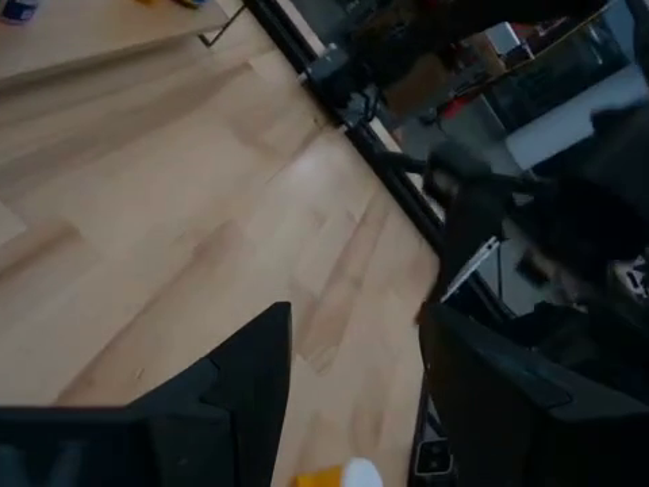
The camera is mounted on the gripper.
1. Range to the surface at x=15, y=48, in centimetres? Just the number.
30.1
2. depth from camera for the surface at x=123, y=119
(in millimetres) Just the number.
406
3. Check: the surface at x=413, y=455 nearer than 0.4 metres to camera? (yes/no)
No.
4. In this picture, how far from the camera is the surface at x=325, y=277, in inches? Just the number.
21.2
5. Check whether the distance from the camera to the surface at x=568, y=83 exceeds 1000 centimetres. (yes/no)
No.
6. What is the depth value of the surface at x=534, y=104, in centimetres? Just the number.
500.6
